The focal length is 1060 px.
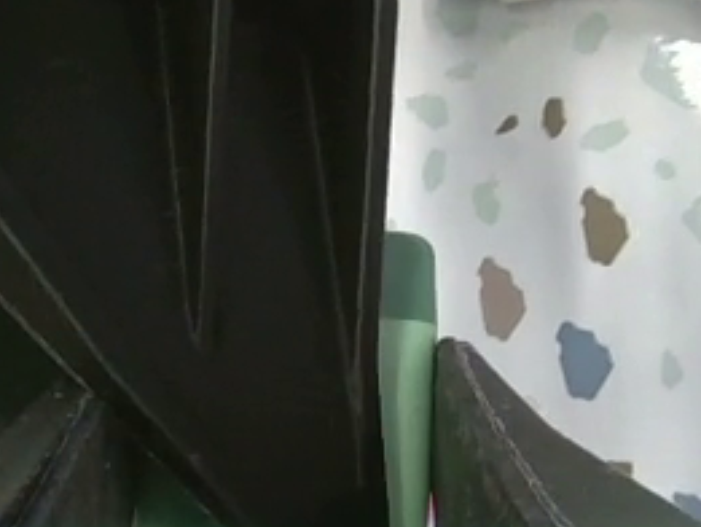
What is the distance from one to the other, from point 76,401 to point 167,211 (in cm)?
2.5

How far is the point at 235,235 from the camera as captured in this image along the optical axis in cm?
12.9

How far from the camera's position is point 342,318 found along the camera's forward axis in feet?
0.442

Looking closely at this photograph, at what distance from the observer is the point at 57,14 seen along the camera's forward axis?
0.398 feet

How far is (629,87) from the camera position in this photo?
10.15 inches

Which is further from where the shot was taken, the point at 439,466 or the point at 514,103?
the point at 514,103

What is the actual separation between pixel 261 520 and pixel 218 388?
0.016 m

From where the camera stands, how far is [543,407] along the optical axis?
0.255 m

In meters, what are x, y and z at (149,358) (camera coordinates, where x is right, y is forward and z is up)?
(-0.023, 0.120, -0.011)

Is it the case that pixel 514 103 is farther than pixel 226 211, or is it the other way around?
pixel 514 103

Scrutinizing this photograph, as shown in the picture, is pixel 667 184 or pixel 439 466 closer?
pixel 439 466

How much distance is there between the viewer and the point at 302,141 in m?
0.137

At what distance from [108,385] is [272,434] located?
21mm

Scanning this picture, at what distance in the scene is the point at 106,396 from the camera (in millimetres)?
119

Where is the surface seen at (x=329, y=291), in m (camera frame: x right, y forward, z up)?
(-0.003, 0.135, -0.004)

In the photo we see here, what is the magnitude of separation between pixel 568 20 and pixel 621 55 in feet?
0.060

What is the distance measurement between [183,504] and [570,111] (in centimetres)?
16.7

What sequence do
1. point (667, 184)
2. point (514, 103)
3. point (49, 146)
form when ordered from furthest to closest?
point (514, 103), point (667, 184), point (49, 146)

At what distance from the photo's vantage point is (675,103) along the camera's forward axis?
9.88 inches

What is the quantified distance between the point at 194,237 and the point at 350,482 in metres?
0.036

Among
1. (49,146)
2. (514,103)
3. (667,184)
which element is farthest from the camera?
(514,103)

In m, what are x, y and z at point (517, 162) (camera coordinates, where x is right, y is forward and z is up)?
(0.042, 0.271, 0.026)

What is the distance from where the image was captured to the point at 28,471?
9.5cm
